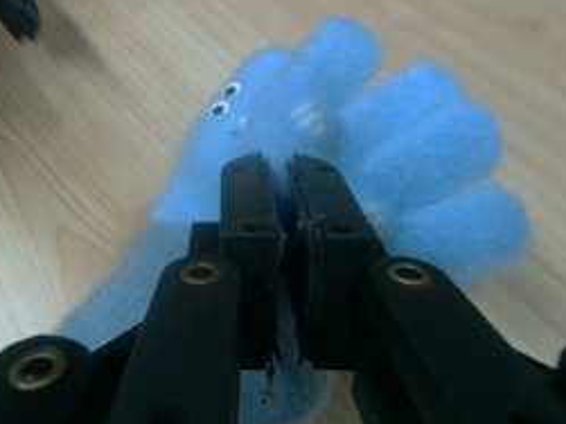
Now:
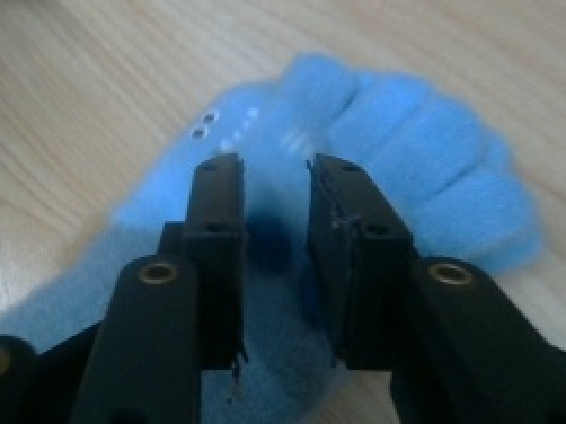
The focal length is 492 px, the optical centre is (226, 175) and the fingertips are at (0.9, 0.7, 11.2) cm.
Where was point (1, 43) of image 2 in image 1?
[59, 101]
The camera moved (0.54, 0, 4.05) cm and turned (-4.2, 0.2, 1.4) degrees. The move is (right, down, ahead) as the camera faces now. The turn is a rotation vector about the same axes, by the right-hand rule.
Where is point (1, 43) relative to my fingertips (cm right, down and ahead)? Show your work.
Same point in image 1: (59, 101)
Lens distortion: small
With the camera's turn undone = (59, 101) rotated by (4.2, -0.2, -1.4) degrees = (53, 68)
Shift in x = 53 - 1 = 52 px
Pixels from centre = 53 - 226 = -173 px
Depth = (focal length * move right - pixels from centre * move ahead) / shift = (492 * 0.54 - (-173) * 4.05) / 52 = (265.68 - (-700.65)) / 52 = 966.33 / 52 = 18.6 cm
Right of the camera = (x - centre x) * depth / focal length = (1 - 226) * 18.6 / 492 = -8.5 cm
Down from the camera = (y - centre y) * depth / focal length = (43 - 175) * 18.6 / 492 = -5.0 cm
From the fingertips = (right, down, depth) - fingertips = (-8.5, -5.0, 18.6) - (0.9, 0.7, 11.2) = (-9.4, -5.7, 7.4) cm
Is that point where the fingertips would close? no
